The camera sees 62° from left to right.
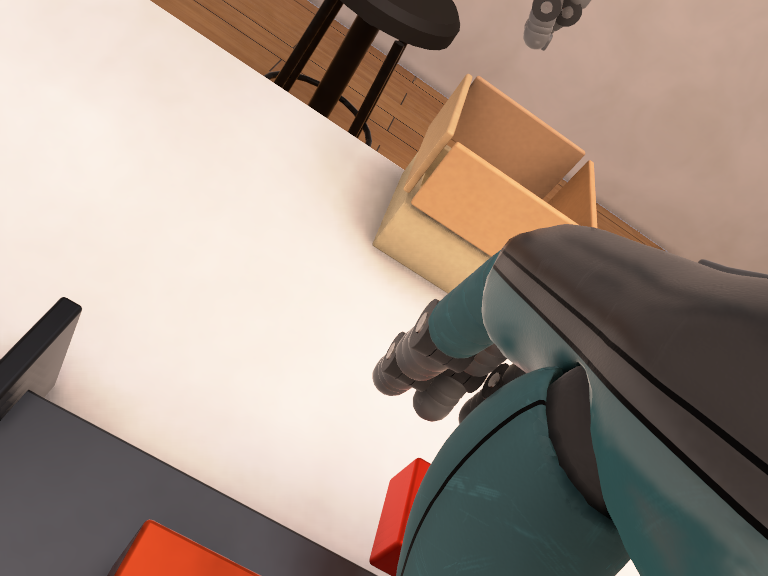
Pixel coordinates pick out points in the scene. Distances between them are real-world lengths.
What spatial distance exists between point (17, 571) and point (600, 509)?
218mm

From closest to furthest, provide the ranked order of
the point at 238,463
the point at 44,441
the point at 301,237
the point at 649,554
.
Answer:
1. the point at 649,554
2. the point at 44,441
3. the point at 238,463
4. the point at 301,237

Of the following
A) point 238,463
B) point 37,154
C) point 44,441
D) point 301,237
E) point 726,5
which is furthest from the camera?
point 726,5

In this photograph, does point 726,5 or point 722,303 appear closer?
point 722,303

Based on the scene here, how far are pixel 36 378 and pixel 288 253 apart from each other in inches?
8.30

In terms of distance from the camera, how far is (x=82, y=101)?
1.440 ft

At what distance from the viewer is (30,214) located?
362 mm

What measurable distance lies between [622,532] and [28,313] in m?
0.325

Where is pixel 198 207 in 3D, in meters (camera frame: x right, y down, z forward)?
(-0.125, -0.054, 0.434)

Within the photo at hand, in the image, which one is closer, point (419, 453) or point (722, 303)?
point (722, 303)

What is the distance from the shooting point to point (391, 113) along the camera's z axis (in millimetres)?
2637

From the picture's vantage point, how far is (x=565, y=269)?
107 millimetres

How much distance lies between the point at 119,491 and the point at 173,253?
177mm

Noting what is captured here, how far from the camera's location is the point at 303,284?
44.0cm

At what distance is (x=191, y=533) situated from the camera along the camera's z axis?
0.260m

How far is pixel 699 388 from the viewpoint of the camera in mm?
67

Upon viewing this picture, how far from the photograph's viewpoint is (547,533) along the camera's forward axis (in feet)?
0.277

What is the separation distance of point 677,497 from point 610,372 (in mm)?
19

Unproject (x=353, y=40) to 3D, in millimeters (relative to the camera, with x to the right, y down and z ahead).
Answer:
(-81, -655, 1705)

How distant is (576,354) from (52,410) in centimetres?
23.9

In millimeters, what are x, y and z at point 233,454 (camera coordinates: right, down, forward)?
(-78, 87, 336)

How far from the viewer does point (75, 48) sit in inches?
18.46

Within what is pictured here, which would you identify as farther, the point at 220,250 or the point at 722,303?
the point at 220,250
